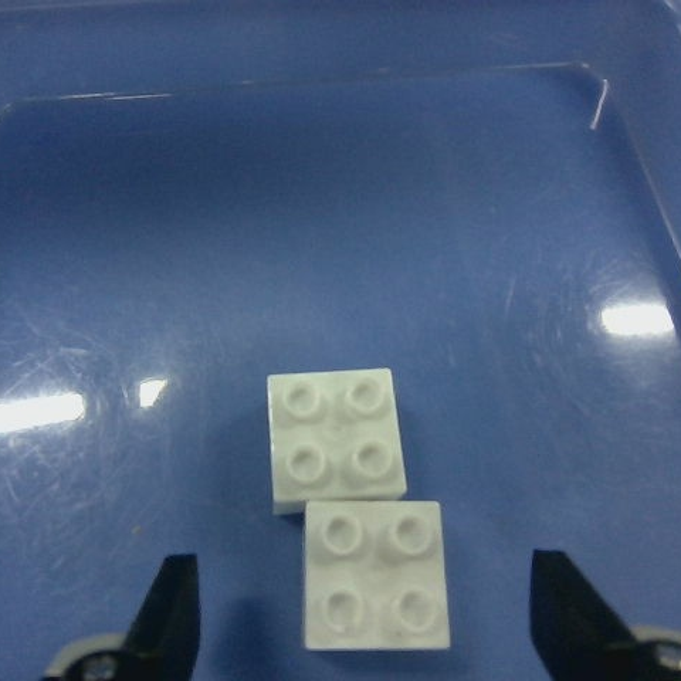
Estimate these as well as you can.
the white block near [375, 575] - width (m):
0.032
